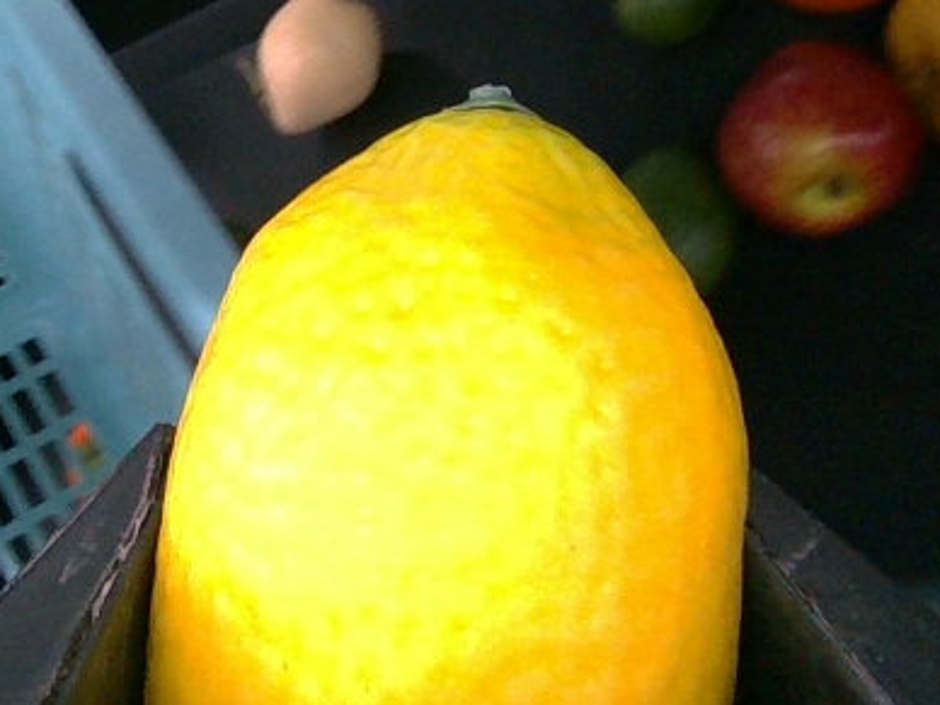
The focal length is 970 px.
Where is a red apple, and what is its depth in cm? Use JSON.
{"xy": [824, 129], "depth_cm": 41.8}
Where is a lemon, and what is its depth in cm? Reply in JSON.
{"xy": [446, 582], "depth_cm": 6.4}
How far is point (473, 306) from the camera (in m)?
0.070
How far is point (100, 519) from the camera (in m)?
0.078
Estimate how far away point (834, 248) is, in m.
0.454
